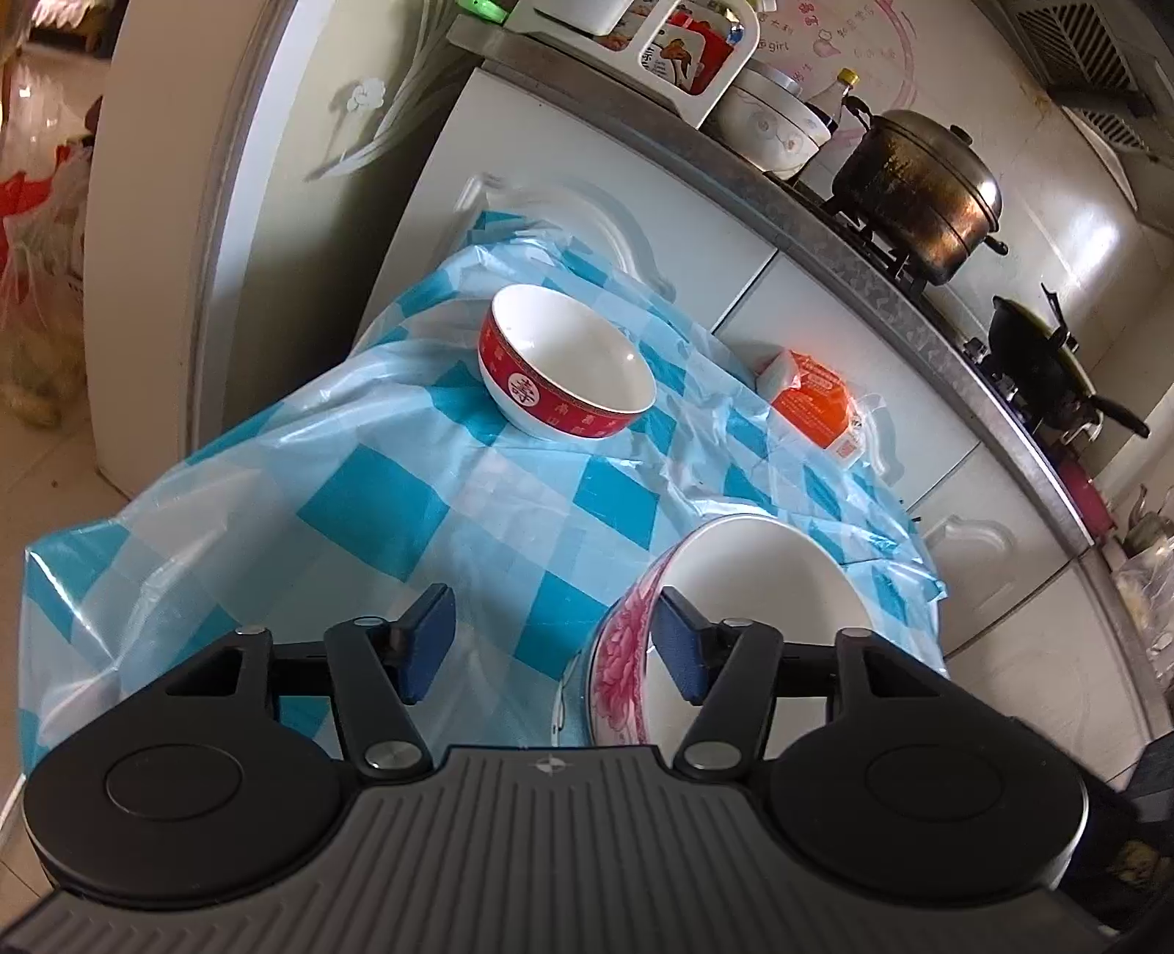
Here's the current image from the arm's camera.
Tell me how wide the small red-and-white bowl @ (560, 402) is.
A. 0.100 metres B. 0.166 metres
A
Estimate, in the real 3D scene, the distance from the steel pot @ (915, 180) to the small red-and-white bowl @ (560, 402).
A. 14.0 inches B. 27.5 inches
B
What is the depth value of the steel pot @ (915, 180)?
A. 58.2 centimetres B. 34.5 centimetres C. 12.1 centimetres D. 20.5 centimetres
A
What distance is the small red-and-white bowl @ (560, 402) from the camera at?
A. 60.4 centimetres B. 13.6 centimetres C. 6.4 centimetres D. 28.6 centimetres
D
